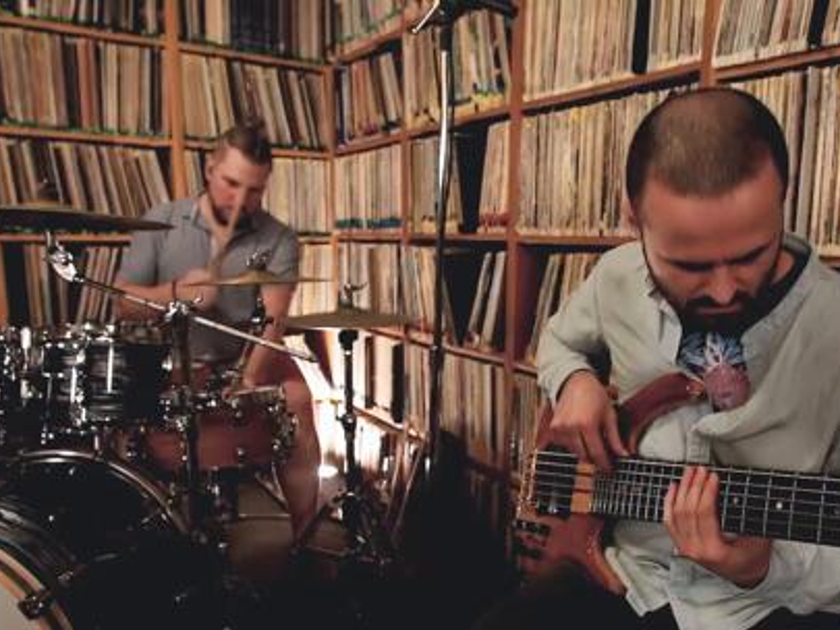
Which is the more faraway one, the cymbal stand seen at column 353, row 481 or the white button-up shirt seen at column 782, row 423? the cymbal stand
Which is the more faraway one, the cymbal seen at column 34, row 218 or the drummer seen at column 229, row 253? the drummer
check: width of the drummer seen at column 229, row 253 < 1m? yes
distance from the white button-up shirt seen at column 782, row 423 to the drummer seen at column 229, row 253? 168.5cm
